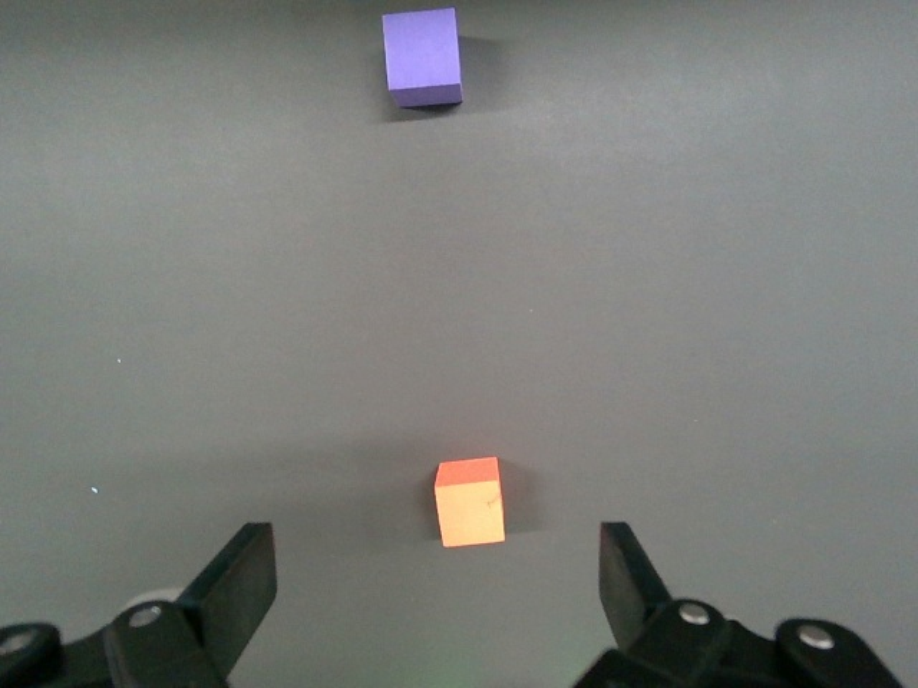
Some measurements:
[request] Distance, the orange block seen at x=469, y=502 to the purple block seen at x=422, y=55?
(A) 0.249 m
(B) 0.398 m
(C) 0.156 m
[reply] B
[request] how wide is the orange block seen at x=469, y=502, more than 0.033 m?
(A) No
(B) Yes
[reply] B
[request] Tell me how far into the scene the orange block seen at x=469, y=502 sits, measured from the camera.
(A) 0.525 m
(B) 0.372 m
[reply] A
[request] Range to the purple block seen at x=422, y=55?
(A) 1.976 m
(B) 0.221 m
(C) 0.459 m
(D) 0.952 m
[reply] C
